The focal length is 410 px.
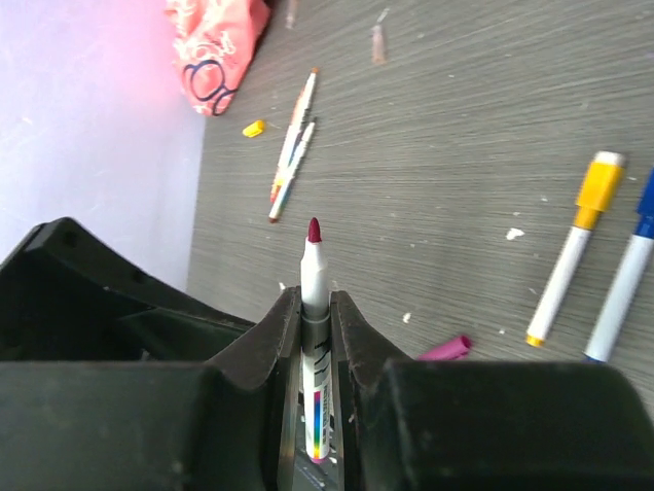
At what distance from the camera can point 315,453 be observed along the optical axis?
18.2 cm

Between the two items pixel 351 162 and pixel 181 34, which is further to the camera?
pixel 181 34

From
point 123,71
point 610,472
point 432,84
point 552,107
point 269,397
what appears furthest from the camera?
point 123,71

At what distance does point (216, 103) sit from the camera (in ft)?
2.032

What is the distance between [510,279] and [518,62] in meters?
0.141

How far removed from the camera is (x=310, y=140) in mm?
444

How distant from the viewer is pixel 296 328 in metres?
0.107

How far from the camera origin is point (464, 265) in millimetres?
284

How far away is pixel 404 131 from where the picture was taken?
1.106 ft

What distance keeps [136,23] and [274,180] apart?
1.411 ft

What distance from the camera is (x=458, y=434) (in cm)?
3.1

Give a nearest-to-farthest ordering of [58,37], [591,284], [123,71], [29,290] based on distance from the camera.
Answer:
[29,290] → [591,284] → [58,37] → [123,71]

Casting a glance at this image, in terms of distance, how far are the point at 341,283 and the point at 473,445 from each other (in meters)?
0.356

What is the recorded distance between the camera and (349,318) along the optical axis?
11.0 centimetres

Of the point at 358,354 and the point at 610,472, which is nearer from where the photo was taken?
the point at 610,472

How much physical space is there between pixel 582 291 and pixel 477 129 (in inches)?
5.03

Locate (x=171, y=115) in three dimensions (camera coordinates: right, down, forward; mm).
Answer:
(-283, -236, 730)

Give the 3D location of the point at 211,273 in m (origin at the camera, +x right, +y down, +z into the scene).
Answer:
(-0.185, 0.044, 0.642)

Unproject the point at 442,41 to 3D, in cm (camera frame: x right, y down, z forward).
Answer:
(9.0, -15.8, 31.3)

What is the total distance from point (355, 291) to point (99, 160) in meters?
0.540

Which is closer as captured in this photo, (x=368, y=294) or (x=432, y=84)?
(x=432, y=84)

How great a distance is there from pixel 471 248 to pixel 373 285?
99 millimetres

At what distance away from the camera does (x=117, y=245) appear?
703mm
